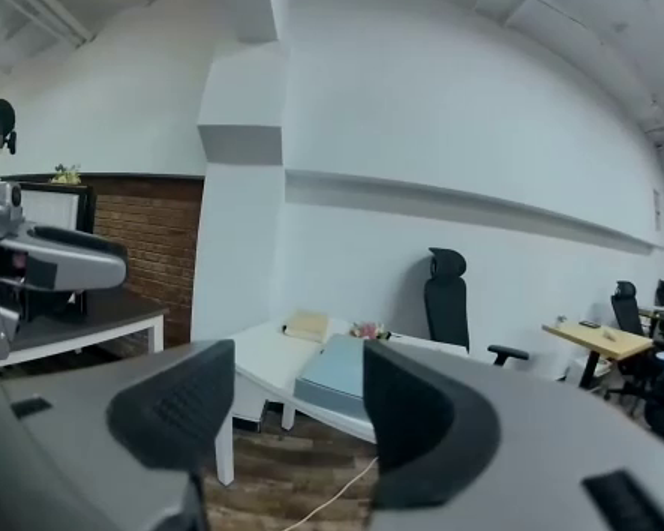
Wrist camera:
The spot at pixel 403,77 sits 1.04 m from the camera.
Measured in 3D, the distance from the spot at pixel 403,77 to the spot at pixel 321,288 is 1.34 m.
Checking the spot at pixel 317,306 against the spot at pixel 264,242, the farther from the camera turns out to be the spot at pixel 317,306.
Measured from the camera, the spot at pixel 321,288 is 1.30 m away.
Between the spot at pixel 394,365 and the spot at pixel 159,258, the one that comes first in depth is the spot at pixel 394,365.
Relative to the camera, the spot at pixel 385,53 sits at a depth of 1.01 m.
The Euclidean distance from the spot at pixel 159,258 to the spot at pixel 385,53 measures 1.91 m.
